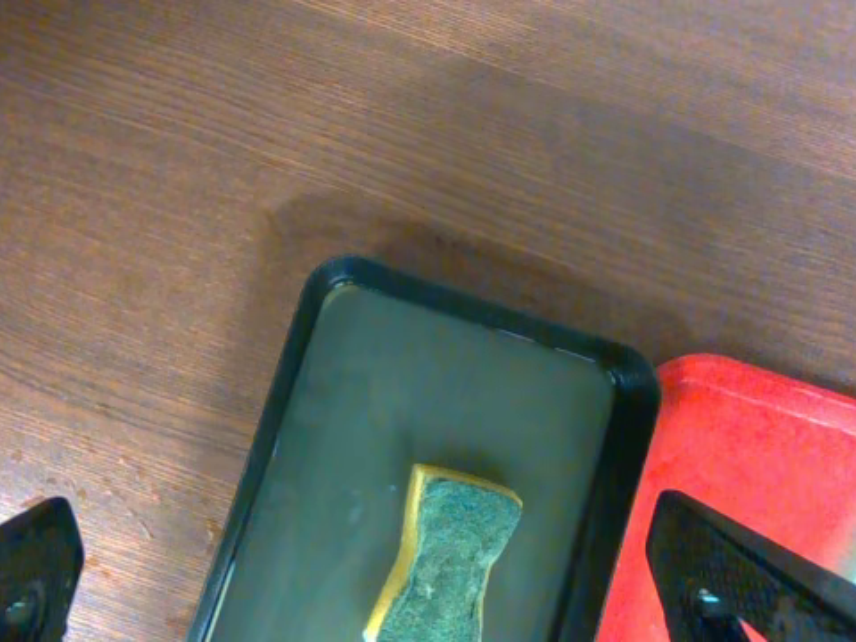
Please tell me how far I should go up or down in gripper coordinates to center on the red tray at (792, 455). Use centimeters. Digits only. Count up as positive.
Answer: -14.2
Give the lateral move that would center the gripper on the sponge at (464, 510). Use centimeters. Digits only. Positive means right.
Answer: +4.9
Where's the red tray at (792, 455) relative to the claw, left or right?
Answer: right
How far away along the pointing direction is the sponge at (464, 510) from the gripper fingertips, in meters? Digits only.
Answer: 0.151
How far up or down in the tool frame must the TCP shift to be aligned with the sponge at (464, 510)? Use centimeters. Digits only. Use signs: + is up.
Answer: -14.3
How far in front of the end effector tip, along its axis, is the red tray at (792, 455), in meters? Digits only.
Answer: 0.192
